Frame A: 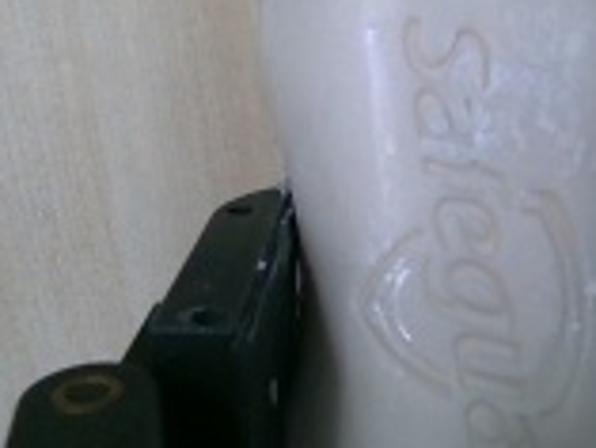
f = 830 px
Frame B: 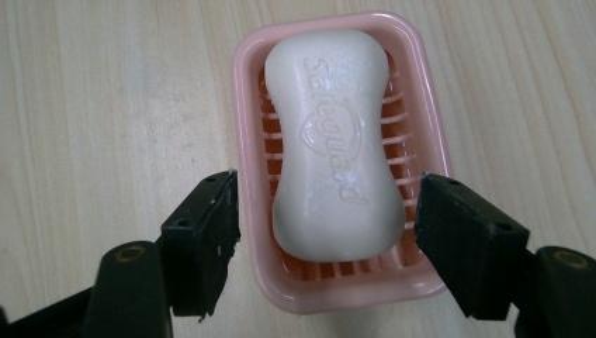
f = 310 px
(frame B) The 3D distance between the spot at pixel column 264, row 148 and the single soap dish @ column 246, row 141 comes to 0.3 in.
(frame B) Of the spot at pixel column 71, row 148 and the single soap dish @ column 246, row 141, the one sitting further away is the spot at pixel column 71, row 148.
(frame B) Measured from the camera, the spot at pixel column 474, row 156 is 6.2 in away.
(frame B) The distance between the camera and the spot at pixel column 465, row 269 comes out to 2.9 in.
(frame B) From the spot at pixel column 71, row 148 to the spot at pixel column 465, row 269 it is 7.5 in.
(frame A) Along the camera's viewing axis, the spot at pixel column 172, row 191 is 6.5 in out.
